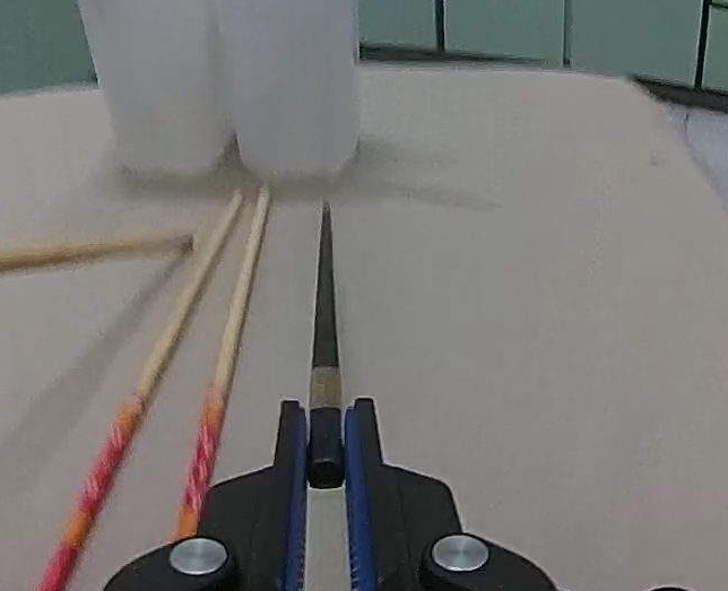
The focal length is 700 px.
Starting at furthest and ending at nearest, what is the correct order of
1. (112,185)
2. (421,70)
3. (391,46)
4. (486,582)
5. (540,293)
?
1. (391,46)
2. (421,70)
3. (112,185)
4. (540,293)
5. (486,582)

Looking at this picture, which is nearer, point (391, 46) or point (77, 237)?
point (77, 237)

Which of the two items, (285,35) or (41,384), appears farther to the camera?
(285,35)

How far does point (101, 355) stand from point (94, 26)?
0.593 feet

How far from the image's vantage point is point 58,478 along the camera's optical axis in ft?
0.700

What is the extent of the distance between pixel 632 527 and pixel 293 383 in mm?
126

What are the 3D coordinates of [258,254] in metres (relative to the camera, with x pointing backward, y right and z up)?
(-0.316, -0.048, 0.018)

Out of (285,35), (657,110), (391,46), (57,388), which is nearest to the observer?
(57,388)

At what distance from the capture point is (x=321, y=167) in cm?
37.1

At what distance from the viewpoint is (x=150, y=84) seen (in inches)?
13.63

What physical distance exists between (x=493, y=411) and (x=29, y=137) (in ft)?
1.289

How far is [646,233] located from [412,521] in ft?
0.842

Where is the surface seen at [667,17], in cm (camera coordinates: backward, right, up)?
(-153.8, 77.8, 68.5)

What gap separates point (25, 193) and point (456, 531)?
372mm

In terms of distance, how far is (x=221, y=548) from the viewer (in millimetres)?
82

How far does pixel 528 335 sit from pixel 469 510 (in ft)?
0.274

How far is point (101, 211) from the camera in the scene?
356mm

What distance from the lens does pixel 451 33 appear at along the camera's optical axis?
1.848m

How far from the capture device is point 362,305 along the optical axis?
281 millimetres

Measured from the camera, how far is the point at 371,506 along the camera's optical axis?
96 mm

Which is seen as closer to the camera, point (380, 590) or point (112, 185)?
point (380, 590)

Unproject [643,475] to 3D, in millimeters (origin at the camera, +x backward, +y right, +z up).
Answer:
(-203, 89, -58)

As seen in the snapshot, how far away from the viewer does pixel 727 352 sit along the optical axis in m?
0.242
